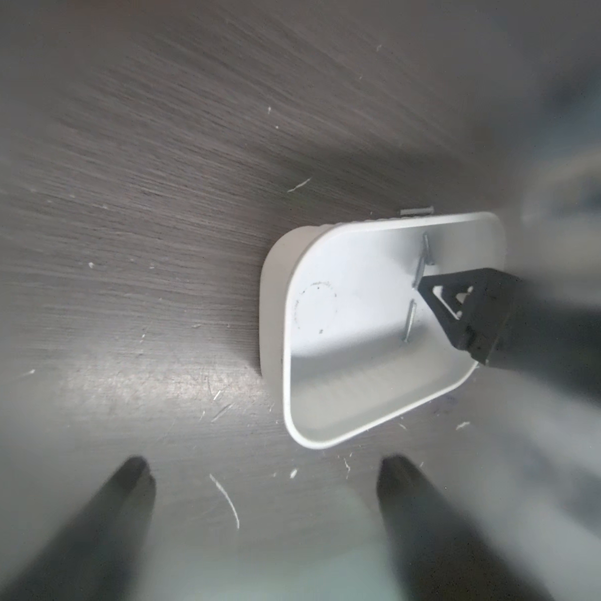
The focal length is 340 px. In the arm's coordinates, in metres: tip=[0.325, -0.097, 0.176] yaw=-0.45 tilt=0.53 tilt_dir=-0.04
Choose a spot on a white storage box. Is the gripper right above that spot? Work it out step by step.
White storage box: pixel (346, 376)
Going straight down, the gripper lands at: (144, 315)
Error right in the picture ≈ 0.176 m
Error up in the picture ≈ -0.082 m
Picture right, in the arm's axes = (cos(yaw), sin(yaw)) = (cos(-0.45), sin(-0.45)) = (0.900, -0.435)
Picture up, in the arm's axes = (-sin(yaw), cos(yaw)) = (0.435, 0.900)
Move = error right * picture right + error up * picture up = 0.176 * (0.900, -0.435) + (-0.082) * (0.435, 0.900) = (0.123, -0.150) m
Goal = tip + move = (0.325, -0.097) + (0.123, -0.150) = (0.448, -0.247) m
Length of the move = sqrt(0.123^2 + (-0.150)^2) = 0.194 m
Lined up (within 0.02 m)? 0.194 >= 0.02, so no
